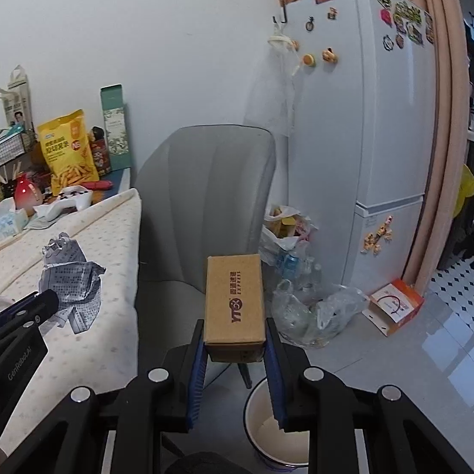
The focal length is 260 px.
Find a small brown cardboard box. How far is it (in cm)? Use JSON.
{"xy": [234, 301], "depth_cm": 11.2}
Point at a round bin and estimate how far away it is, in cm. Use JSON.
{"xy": [283, 451], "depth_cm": 56.1}
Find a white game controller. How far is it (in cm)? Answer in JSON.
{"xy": [75, 196], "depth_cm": 59.8}
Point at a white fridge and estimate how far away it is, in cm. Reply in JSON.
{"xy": [359, 151], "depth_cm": 76.7}
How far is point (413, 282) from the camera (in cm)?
115.3
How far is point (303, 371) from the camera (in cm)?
7.6
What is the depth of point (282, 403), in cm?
6.9
